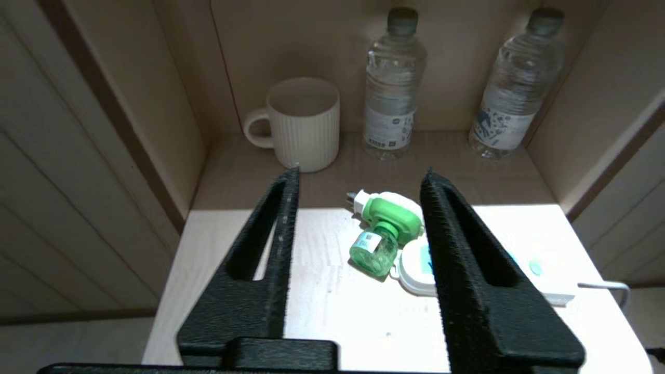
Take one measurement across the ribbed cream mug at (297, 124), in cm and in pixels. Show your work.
True span ≈ 12.0 cm
Edges: (243, 124), (339, 124)
Span in pixels = 339 - 243 = 96 px
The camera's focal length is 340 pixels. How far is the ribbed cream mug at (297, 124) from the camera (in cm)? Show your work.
Depth = focal length × true span / span in pixels = 340 × 12.0 / 96 = 42.5 cm
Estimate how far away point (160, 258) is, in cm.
83.2
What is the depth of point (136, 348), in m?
1.032
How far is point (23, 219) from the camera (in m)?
0.706
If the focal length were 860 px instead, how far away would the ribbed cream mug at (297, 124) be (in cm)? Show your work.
Depth = focal length × true span / span in pixels = 860 × 12.0 / 96 = 107.5 cm
